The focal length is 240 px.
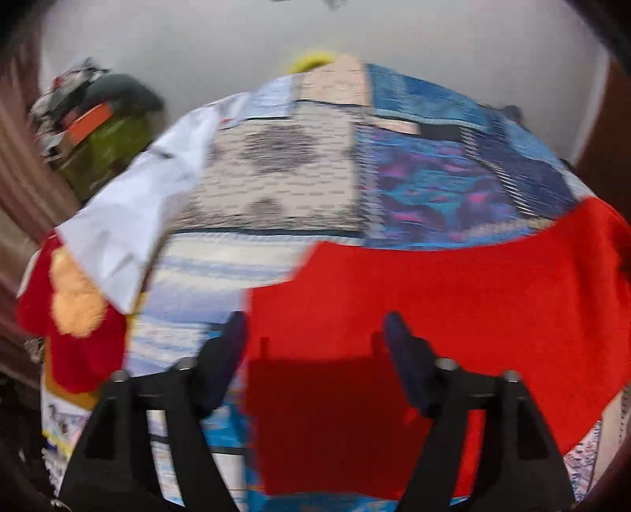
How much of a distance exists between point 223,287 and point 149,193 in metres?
0.224

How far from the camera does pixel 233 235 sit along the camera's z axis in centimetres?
26.3

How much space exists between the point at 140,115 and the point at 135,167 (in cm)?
107.8

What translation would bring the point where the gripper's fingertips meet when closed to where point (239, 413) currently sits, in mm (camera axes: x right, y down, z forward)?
(-65, 101, 35)

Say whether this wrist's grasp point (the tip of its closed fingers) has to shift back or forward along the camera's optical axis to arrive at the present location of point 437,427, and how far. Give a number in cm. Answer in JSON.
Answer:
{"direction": "back", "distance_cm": 8.5}

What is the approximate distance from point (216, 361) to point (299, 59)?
1.261 metres

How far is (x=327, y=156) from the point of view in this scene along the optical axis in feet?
1.050

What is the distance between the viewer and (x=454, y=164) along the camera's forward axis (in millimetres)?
318

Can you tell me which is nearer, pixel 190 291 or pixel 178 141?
pixel 190 291

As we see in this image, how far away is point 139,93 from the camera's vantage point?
2.560 feet

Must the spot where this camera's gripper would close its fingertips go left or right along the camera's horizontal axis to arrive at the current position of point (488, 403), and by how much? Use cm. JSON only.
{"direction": "right", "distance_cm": 6.0}

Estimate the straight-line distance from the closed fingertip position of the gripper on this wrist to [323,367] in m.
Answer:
0.043

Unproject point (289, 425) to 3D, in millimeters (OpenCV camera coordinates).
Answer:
(-18, 113, 129)

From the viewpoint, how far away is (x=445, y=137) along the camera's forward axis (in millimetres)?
355

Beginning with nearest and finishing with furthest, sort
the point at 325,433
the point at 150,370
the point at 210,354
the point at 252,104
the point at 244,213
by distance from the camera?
the point at 210,354
the point at 325,433
the point at 150,370
the point at 244,213
the point at 252,104

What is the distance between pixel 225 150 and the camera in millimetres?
328

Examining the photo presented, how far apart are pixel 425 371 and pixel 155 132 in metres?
1.667

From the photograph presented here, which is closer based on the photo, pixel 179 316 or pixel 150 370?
pixel 150 370

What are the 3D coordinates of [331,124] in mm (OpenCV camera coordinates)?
(24, -207, 349)

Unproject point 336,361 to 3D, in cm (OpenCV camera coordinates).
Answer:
(1.3, 7.0, 14.6)

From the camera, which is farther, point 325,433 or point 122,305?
point 122,305

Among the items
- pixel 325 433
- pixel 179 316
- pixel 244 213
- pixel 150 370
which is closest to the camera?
pixel 325 433

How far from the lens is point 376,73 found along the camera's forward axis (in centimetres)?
38.2

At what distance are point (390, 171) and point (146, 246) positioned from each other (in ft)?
1.161

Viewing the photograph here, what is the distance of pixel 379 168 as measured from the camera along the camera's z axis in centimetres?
31.8

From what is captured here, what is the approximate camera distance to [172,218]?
0.959 ft

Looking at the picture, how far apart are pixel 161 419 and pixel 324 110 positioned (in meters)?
0.471
